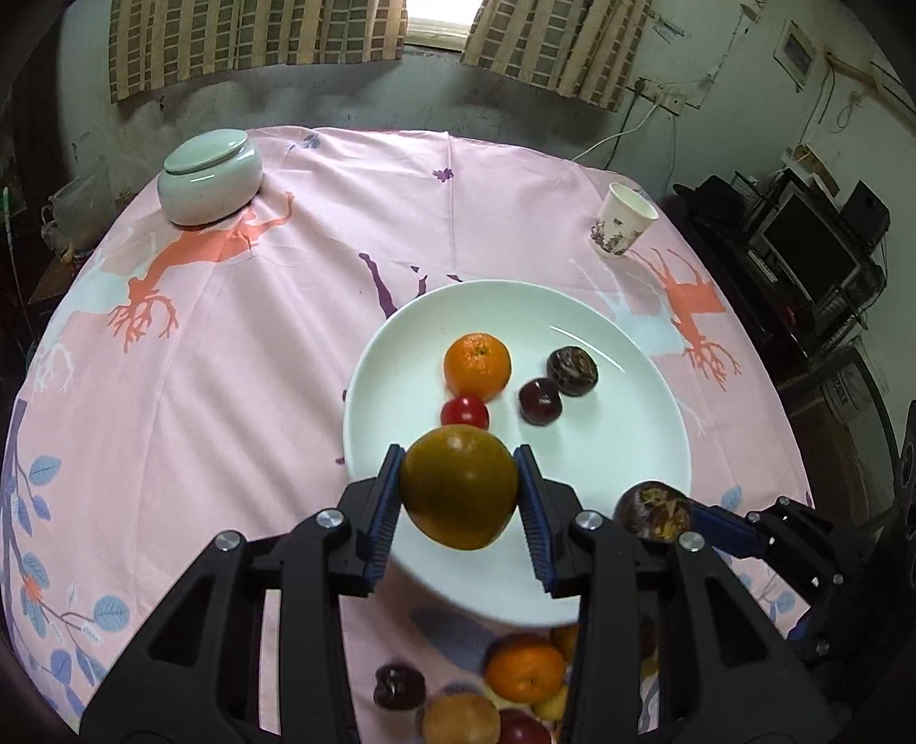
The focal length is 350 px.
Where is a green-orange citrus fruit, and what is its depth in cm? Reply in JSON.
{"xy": [458, 487], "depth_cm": 9.8}
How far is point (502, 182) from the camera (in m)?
0.45
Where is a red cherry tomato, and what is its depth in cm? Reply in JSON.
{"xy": [465, 411], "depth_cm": 21.3}
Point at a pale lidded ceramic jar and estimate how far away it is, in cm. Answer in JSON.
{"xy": [209, 174], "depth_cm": 26.4}
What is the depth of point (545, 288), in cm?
29.5
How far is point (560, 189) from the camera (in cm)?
48.1
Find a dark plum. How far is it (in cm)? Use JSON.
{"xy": [540, 400], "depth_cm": 23.7}
